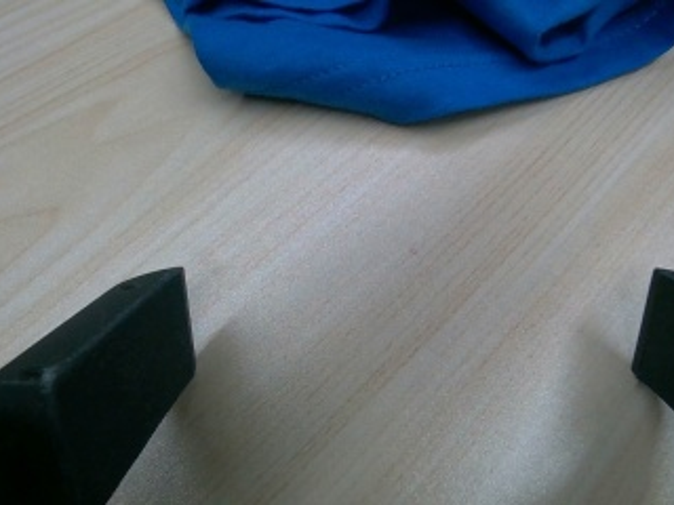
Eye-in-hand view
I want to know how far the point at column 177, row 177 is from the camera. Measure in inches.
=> 4.8 in
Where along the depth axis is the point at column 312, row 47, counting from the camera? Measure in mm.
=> 118 mm
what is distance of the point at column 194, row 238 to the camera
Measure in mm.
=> 114 mm
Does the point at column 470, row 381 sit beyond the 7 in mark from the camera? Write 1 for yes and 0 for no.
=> 0
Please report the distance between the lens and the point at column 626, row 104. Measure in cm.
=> 12.5 cm
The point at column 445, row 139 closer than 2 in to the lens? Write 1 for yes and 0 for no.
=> 0
